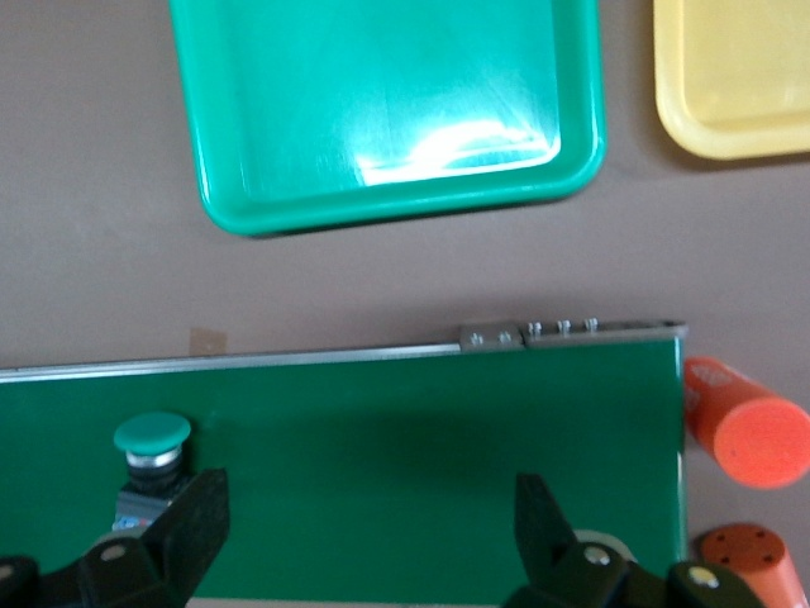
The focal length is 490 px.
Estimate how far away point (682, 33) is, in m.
0.259
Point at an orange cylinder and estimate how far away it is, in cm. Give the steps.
Pixel: (754, 431)
Edge pixels: (720, 464), (763, 386)
Apparent span = sqrt((763 - 720)^2 + (464 - 386)^2) = 89 px
Physical span: about 4.6 cm
Depth = focal length * physical span / apparent span = 490 * 4.6 / 89 = 25.3 cm
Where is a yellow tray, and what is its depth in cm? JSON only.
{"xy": [732, 57], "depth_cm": 27.9}
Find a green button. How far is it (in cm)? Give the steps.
Pixel: (153, 433)
Edge pixels: (115, 433), (189, 433)
Apparent span = 189 - 115 = 74 px
Physical span: about 4.2 cm
Depth = focal length * physical span / apparent span = 490 * 4.2 / 74 = 27.8 cm
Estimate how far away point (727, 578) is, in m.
0.094
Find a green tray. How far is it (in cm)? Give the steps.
Pixel: (347, 110)
Edge pixels: (189, 117), (603, 117)
Apparent span = 603 - 189 = 414 px
Physical span: about 25.4 cm
Depth = focal length * physical span / apparent span = 490 * 25.4 / 414 = 30.1 cm
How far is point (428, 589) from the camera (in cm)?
28.0
